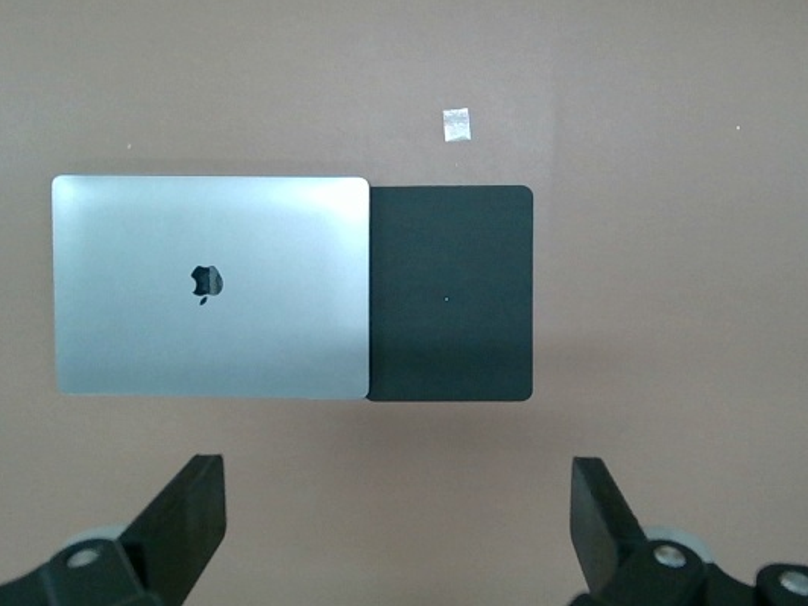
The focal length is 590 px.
Looking at this photo, what's the depth of the small white scrap at (459, 125)?

550 mm

How far must I translate sideways so my jaws align with the small white scrap at (459, 125)?

Right by 31 mm

image from the wrist: is it up or down to get on the small white scrap at (459, 125)

Up

